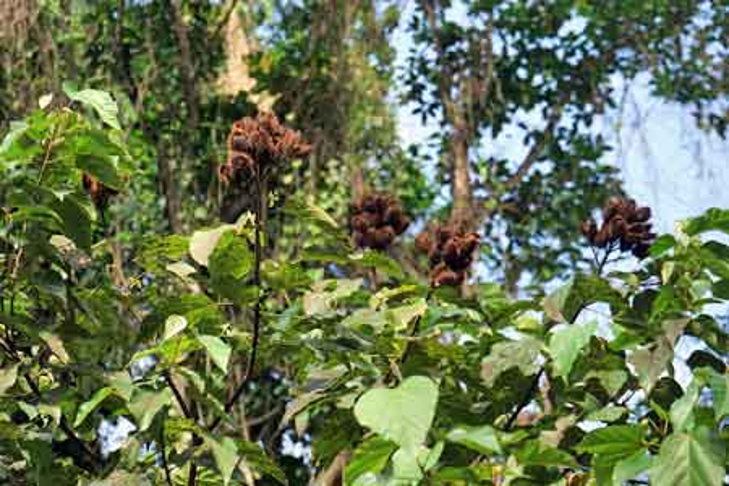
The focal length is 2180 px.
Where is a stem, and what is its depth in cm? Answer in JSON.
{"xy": [256, 305], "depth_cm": 314.8}
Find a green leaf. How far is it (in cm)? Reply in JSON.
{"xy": [400, 410], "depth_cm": 277.6}
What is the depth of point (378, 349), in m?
3.217
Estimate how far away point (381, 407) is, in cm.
278.4
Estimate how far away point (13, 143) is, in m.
3.173
